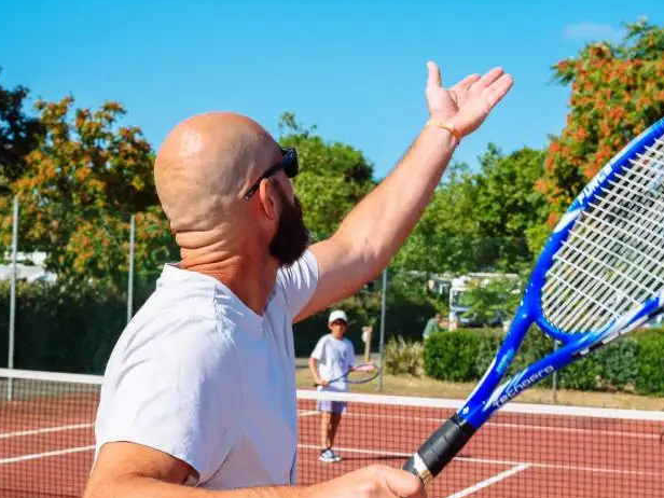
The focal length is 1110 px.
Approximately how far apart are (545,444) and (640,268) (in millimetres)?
11621

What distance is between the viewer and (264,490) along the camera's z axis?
5.72 feet

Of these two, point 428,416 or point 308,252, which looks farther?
point 428,416

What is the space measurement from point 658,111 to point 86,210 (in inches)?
465

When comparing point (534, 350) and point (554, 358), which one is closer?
point (554, 358)

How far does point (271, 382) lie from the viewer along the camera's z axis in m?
2.09

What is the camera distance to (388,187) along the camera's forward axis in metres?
3.02

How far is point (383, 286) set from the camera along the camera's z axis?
20.0 meters

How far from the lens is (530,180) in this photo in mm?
38802

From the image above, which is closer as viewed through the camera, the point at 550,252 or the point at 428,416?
the point at 550,252

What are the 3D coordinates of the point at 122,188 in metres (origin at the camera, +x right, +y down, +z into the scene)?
(-5.62, -1.63, 30.16)

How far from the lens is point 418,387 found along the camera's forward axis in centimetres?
2015

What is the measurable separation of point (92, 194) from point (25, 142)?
6.87 ft

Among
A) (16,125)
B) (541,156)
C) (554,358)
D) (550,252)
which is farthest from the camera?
(541,156)

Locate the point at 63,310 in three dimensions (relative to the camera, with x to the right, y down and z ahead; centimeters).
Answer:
(-428, 99, 1794)

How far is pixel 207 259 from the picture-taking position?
216cm

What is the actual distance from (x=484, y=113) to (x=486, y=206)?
3851 cm

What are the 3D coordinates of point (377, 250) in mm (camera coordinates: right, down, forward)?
(122, 4, 2939)

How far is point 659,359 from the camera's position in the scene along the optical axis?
18.5 metres

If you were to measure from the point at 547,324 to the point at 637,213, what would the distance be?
0.50 metres

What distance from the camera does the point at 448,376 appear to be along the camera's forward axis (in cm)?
2036

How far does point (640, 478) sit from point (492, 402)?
9.68m

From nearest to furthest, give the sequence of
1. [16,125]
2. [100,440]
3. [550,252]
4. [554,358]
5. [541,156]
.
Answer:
[100,440]
[554,358]
[550,252]
[16,125]
[541,156]
